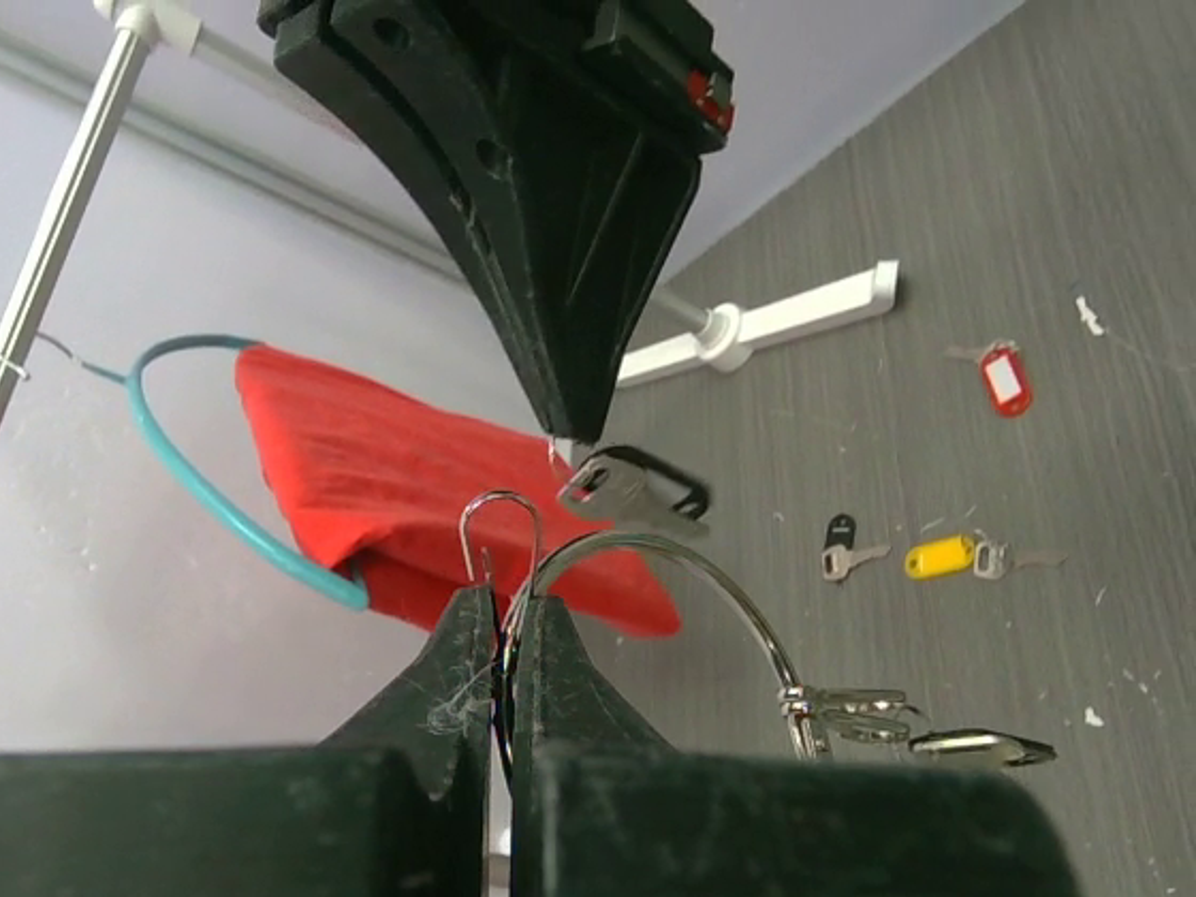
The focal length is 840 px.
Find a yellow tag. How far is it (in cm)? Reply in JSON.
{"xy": [947, 556], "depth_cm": 52.2}
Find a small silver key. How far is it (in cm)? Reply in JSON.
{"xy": [842, 560], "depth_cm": 59.1}
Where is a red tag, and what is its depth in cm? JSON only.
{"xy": [1004, 368], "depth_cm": 52.4}
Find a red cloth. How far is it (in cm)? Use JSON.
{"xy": [372, 470], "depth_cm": 51.3}
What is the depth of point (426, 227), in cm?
96.6
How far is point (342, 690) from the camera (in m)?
0.79
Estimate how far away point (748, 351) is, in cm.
74.5
